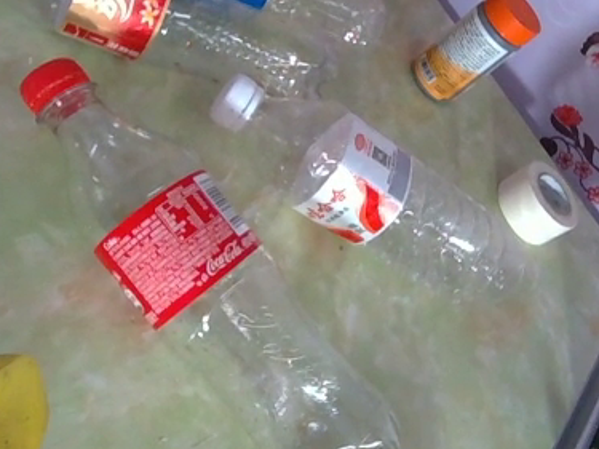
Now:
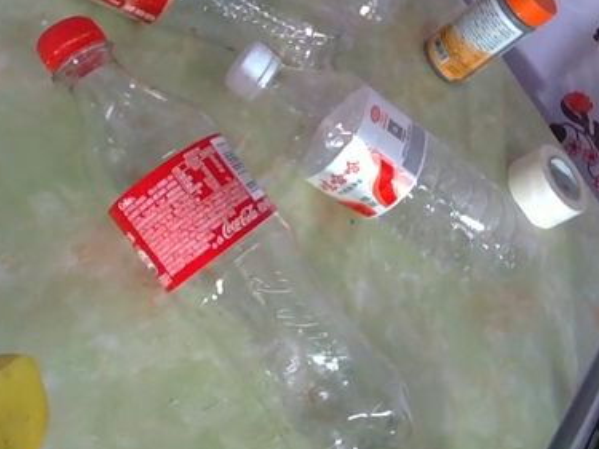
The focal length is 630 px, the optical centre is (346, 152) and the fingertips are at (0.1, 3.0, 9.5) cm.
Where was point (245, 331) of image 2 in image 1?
[233, 365]
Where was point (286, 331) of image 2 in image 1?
[274, 364]
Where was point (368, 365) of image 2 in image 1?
[355, 396]
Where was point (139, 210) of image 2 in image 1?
[124, 249]
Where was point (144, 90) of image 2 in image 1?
[128, 129]
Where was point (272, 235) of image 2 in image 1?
[257, 270]
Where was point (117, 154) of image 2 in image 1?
[102, 192]
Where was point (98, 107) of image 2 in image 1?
[82, 147]
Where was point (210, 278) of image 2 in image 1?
[196, 315]
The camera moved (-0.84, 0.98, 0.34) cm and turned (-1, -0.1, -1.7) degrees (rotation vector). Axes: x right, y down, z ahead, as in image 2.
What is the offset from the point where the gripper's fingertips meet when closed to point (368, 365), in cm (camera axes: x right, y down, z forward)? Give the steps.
Same point in image 1: (355, 396)
Lens distortion: small
Corrected for the turn = (355, 396) rotated by (1, 0.1, 1.7) degrees = (349, 384)
Disparity in x = 349 - 368 = -19 px
Pixels from centre = 349 - 346 = 3 px
Depth = (focal length * move right - pixels from centre * move ahead) / disparity = (630 * (-0.84) - 3 * 0.34) / (-19) = (-529.2 - 1.02) / (-19) = -530.22 / (-19) = 27.9 cm
Right of the camera = (x - centre x) * depth / focal length = (368 - 346) * 27.9 / 630 = 1.0 cm
Down from the camera = (y - centre y) * depth / focal length = (365 - 152) * 27.9 / 630 = 9.4 cm
Offset = (right, down, depth) - fingertips = (1.0, 9.4, 27.9) - (0.1, 3.0, 9.5) = (0.9, 6.4, 18.4) cm
Between the fingers? no
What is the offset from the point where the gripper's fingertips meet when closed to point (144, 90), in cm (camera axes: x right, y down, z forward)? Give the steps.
Same point in image 1: (128, 129)
Lens distortion: small
Corrected for the turn = (128, 129) rotated by (1, 0.1, 1.7) degrees = (130, 112)
Disparity in y = 112 - 90 = 22 px
Pixels from centre = 112 - 152 = -40 px
Depth = (focal length * move down - pixels from centre * move ahead) / disparity = (630 * 0.98 - (-40) * 0.34) / 22 = (617.4 - (-13.6)) / 22 = 631 / 22 = 28.7 cm
Right of the camera = (x - centre x) * depth / focal length = (144 - 346) * 28.7 / 630 = -9.2 cm
Down from the camera = (y - centre y) * depth / focal length = (90 - 152) * 28.7 / 630 = -2.8 cm
Offset = (right, down, depth) - fingertips = (-9.2, -2.8, 28.7) - (0.1, 3.0, 9.5) = (-9.3, -5.8, 19.2) cm
Between the fingers? no
